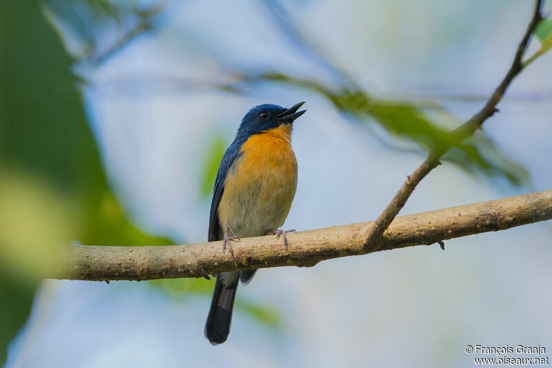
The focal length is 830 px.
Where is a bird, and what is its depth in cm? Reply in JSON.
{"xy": [250, 199], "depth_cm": 43.1}
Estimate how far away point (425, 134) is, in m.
0.194
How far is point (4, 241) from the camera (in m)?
0.184
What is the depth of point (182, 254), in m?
0.341
